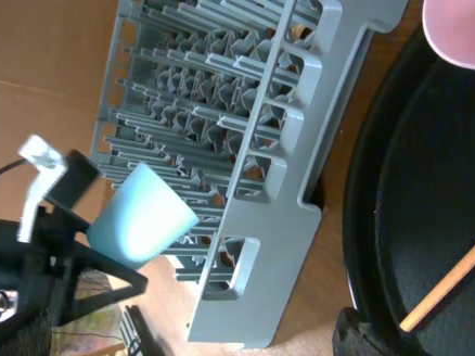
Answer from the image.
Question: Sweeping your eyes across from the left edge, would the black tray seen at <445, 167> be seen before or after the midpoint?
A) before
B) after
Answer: B

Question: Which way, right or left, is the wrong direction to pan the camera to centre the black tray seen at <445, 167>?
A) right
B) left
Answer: B

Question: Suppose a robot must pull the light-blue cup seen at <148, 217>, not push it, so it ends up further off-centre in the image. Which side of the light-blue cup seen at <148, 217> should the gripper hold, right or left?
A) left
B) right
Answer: A

